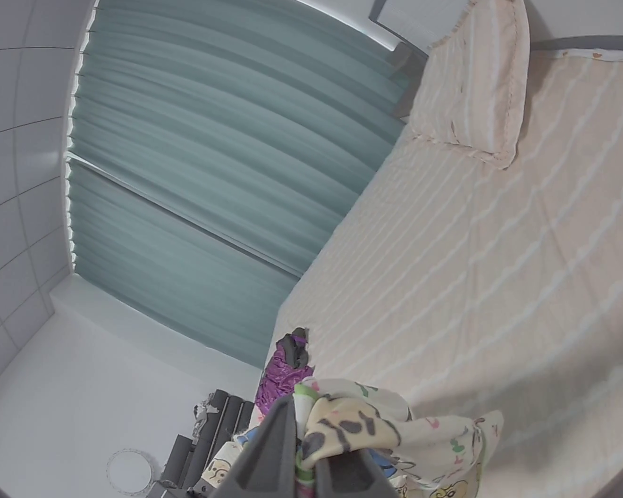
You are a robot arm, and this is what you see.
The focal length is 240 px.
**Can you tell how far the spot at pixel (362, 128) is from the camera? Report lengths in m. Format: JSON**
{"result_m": 1.5}

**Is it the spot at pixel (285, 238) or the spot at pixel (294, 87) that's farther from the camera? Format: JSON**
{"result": "spot at pixel (285, 238)"}

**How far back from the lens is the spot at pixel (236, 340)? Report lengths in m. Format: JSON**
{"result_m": 2.6}

